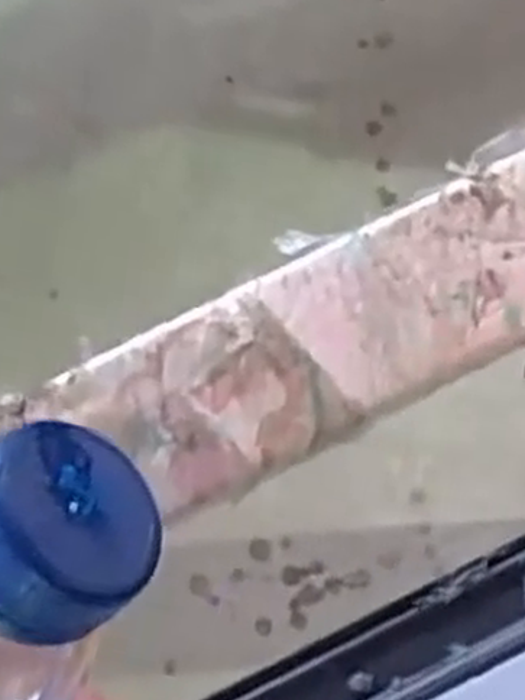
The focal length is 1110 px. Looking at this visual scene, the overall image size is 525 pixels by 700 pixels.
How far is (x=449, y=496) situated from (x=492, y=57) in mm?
530

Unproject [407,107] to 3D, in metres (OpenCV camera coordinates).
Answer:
(0.168, -0.281, 1.266)

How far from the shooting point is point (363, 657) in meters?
0.35

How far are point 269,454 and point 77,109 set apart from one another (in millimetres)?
976

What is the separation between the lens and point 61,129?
4.201 ft

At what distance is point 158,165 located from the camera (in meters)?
1.27

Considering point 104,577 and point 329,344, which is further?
point 329,344

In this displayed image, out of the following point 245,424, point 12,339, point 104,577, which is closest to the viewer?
point 104,577

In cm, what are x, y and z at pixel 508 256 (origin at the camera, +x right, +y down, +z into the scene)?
(8.8, -3.4, 39.2)

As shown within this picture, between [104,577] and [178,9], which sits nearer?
[104,577]

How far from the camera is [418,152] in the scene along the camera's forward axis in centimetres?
125.4

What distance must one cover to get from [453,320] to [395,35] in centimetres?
99.0

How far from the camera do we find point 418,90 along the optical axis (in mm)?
1274

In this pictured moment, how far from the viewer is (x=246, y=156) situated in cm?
127.2

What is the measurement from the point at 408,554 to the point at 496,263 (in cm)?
81.0

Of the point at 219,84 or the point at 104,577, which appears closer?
the point at 104,577

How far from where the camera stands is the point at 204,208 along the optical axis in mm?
1274

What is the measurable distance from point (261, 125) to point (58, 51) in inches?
9.58

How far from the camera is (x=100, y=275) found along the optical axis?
126.9 cm

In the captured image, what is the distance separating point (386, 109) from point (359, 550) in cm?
50.1

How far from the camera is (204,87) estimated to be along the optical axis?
1.28 metres

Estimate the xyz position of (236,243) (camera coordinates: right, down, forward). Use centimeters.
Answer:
(-2.9, -12.2, 126.5)

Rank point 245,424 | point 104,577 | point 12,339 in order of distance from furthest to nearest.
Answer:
point 12,339 → point 245,424 → point 104,577
